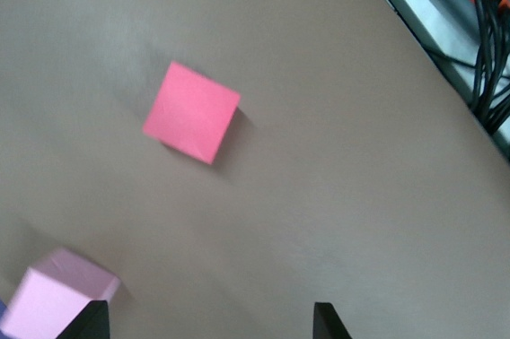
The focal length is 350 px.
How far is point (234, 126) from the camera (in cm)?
33.3
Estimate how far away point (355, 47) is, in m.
0.33
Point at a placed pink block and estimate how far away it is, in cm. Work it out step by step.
Location: (192, 110)
Endpoints: (157, 97), (227, 129)
Size in pixels = sqrt((227 - 157)^2 + (129 - 97)^2) = 77 px
Physical size: about 5.9 cm
Depth = focal length * physical size / size in pixels = 350 * 5.9 / 77 = 26.8 cm
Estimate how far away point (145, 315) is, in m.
0.35
